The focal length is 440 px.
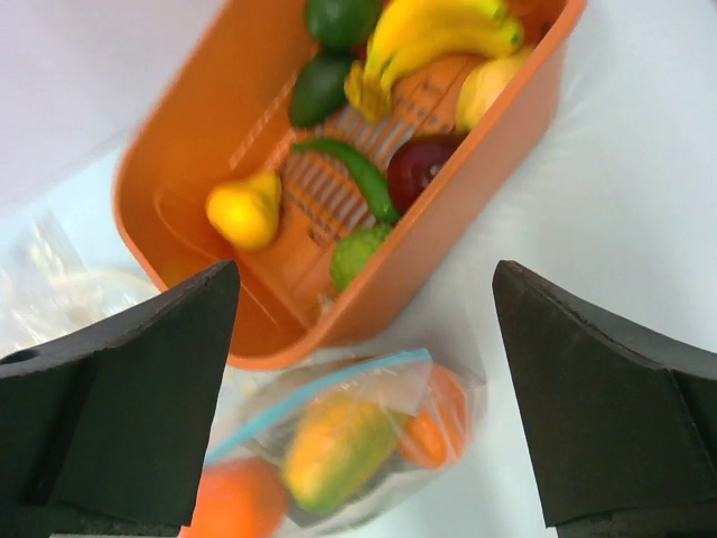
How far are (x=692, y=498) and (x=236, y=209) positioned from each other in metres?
0.35

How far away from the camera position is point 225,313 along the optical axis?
0.12m

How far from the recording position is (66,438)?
0.214 ft

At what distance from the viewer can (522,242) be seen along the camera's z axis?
1.030 feet

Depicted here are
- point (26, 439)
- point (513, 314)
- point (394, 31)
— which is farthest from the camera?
point (394, 31)

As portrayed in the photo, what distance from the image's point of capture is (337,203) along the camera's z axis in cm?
37.3

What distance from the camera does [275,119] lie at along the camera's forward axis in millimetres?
395

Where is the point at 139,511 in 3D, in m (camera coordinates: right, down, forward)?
(-0.043, 0.045, 0.085)

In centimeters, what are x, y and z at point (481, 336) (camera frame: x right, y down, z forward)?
(8.4, 4.1, 31.5)

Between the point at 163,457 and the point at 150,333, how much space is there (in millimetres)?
28

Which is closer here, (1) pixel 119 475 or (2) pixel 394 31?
(1) pixel 119 475

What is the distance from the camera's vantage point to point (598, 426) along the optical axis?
0.264 feet

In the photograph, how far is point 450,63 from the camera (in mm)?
357

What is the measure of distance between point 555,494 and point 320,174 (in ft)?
1.08

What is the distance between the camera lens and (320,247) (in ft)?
1.21

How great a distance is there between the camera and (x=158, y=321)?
89 mm

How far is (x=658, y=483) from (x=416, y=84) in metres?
0.36

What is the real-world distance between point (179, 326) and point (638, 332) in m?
0.10

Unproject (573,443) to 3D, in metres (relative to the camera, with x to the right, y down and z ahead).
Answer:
(0.043, 0.033, 0.090)

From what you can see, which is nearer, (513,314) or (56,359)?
(56,359)

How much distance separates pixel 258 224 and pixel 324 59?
5.81 inches

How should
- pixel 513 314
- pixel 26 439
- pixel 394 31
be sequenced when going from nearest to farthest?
pixel 26 439 < pixel 513 314 < pixel 394 31

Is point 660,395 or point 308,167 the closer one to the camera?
point 660,395
